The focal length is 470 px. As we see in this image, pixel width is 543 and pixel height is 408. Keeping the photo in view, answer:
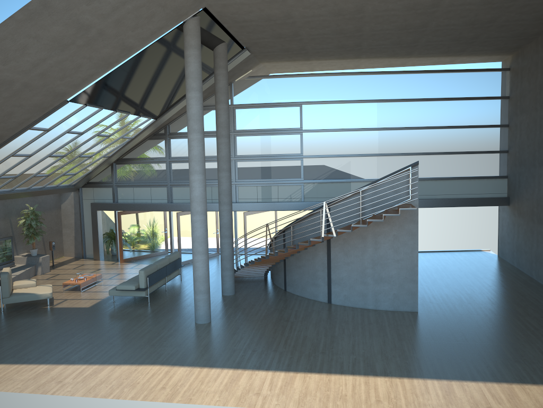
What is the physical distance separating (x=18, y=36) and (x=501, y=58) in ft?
49.9

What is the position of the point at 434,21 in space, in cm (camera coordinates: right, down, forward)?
(411, -459, 1185)

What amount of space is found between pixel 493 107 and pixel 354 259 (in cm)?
876

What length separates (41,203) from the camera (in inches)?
714

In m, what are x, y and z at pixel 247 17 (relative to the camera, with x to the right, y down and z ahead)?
(-0.57, -4.41, 11.17)

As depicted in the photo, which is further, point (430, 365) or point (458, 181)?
point (458, 181)

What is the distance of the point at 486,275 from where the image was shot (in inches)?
581

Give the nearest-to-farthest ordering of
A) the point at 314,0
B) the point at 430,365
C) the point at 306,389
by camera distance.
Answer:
the point at 306,389, the point at 430,365, the point at 314,0

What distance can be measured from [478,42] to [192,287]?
11.3 metres

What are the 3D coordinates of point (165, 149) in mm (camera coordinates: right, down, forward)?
(-3929, -2019, 17466)

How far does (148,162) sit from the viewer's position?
1771 cm

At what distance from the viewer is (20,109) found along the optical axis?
402 inches

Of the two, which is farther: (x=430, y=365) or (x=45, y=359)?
(x=45, y=359)

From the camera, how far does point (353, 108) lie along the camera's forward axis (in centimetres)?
1637

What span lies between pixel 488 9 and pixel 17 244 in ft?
54.0

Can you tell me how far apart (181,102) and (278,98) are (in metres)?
3.40

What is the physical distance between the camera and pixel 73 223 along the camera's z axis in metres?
19.3

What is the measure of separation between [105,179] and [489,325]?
47.1 ft

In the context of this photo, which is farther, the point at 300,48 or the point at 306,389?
the point at 300,48

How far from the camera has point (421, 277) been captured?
48.2 feet

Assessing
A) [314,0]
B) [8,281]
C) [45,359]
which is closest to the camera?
[45,359]

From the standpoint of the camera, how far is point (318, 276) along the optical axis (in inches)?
488

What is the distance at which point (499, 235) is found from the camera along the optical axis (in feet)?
57.6
